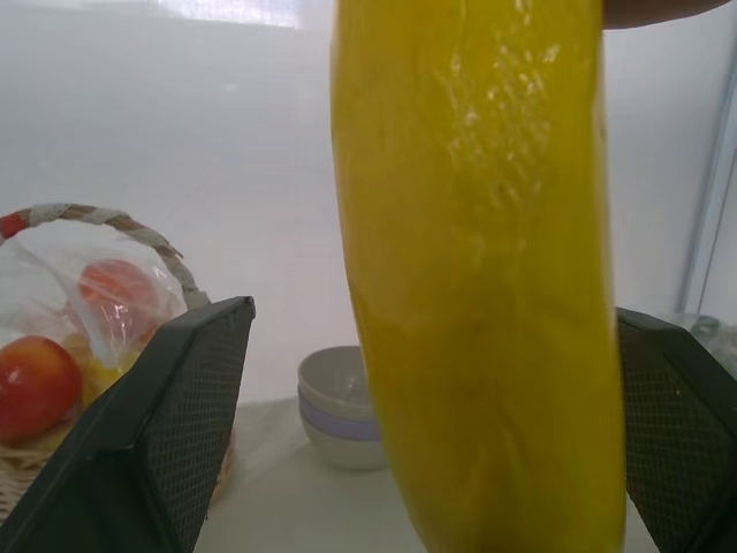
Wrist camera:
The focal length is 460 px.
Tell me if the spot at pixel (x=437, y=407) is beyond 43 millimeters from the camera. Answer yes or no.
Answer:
yes
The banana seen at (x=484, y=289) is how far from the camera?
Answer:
57 millimeters
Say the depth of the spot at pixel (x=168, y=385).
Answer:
65 millimeters
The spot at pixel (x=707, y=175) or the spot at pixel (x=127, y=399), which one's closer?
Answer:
the spot at pixel (x=127, y=399)
